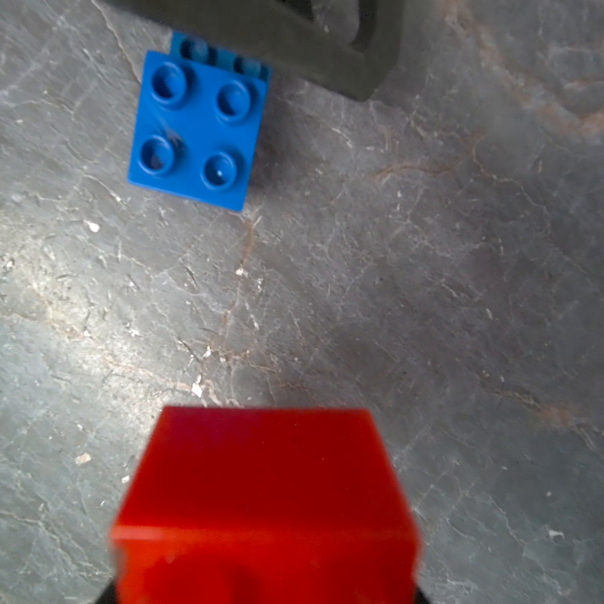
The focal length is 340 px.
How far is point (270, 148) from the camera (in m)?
0.126
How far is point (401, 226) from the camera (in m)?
0.132
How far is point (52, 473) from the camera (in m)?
0.140
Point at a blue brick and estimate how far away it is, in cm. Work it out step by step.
Pixel: (201, 103)
Edges: (137, 117), (254, 145)
Span in pixels = √((254 - 137)² + (145 - 117)²) = 120 px
True span ≈ 3.1 cm
Distance = focal length × true span / span in pixels = 340 × 3.1 / 120 = 8.8 cm
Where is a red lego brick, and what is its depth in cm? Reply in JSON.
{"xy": [211, 502], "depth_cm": 6.2}
